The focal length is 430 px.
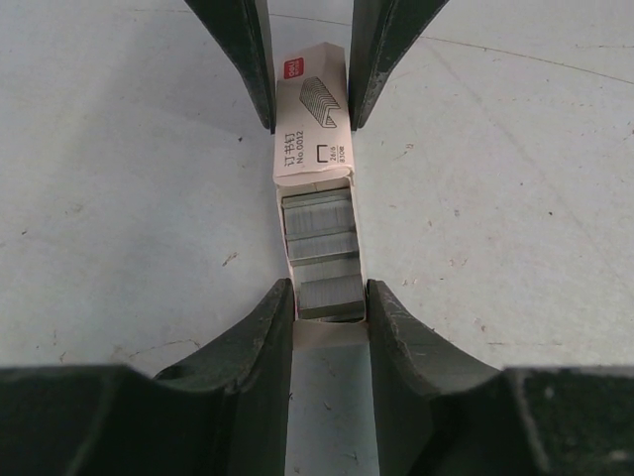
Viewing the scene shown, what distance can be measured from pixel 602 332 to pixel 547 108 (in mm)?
88

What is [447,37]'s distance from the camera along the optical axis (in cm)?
18.4

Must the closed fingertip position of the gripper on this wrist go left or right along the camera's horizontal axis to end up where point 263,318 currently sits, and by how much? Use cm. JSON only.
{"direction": "left", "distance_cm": 1.9}

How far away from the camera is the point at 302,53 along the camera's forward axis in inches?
6.33

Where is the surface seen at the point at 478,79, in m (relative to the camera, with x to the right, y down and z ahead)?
(0.068, -0.066, 0.175)

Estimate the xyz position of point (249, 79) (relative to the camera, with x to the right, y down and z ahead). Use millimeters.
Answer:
(-21, -49, 133)

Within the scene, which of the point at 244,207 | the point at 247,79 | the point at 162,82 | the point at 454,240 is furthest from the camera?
the point at 162,82

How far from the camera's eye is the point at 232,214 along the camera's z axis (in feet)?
0.577

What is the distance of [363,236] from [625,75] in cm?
12.3

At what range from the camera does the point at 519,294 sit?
145mm

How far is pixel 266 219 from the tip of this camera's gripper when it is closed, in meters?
0.043

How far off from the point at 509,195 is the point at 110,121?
0.180 meters

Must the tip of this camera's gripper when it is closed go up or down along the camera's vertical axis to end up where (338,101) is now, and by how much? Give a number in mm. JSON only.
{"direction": "up", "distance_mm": 67}

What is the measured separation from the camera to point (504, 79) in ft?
0.565

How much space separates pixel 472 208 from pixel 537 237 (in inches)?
0.99

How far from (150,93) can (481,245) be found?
165mm

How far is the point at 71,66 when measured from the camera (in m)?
0.220

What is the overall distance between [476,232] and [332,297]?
5.9 centimetres

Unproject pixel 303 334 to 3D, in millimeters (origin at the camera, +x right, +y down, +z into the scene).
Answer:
(-4, 33, 148)

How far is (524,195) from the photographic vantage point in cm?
15.5

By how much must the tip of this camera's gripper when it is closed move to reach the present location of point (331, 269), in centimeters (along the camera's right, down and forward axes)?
(0.0, -0.7, 0.3)

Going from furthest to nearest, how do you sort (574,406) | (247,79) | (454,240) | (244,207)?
(244,207), (454,240), (247,79), (574,406)

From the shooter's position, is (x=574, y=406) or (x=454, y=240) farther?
(x=454, y=240)

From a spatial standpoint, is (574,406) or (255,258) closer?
(574,406)

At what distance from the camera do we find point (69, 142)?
20.4 centimetres

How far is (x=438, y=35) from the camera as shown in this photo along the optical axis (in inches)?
7.30

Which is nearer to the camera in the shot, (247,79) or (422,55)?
(247,79)
